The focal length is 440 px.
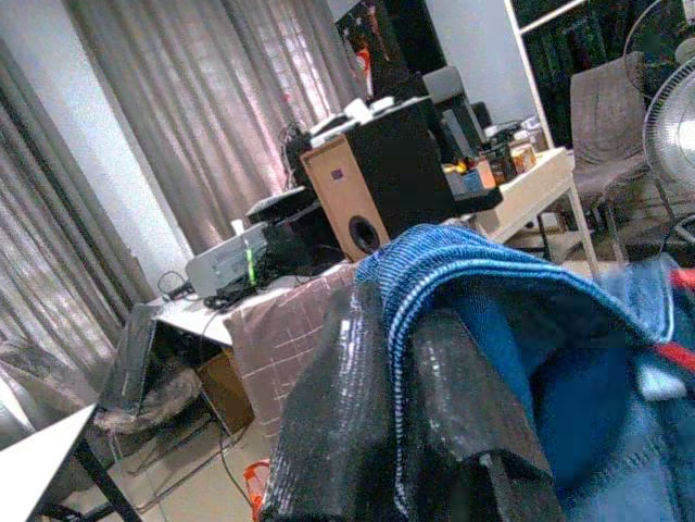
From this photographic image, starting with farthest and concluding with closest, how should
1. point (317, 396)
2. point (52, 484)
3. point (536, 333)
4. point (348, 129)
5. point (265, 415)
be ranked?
point (348, 129)
point (52, 484)
point (265, 415)
point (536, 333)
point (317, 396)

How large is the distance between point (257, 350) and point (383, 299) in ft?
1.634

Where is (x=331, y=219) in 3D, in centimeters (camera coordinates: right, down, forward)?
(-4.6, -10.5, 110.9)

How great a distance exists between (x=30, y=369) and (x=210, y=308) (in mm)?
485

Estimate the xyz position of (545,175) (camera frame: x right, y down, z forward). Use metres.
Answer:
(0.550, -0.241, 1.237)

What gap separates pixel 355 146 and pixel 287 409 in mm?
902

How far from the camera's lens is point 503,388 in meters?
0.065

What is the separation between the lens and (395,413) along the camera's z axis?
0.234ft

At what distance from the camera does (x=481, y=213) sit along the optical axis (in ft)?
3.603

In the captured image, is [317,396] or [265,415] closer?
[317,396]

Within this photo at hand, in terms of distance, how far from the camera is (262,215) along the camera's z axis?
1.211 metres

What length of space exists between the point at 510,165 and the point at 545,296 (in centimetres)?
120.6

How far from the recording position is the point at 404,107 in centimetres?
98.8

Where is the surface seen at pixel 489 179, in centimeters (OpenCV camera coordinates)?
(37.6, -21.9, 119.2)

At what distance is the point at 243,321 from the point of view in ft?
1.833

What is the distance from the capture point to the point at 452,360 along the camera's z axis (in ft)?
0.219

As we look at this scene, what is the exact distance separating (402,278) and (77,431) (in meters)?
0.980

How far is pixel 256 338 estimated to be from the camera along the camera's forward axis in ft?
1.815

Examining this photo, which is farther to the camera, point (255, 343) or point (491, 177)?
point (491, 177)

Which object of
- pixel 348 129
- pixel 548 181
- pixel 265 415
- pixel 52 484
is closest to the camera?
pixel 265 415

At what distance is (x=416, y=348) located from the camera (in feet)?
0.231

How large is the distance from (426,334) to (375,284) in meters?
0.016

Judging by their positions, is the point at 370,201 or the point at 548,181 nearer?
the point at 370,201
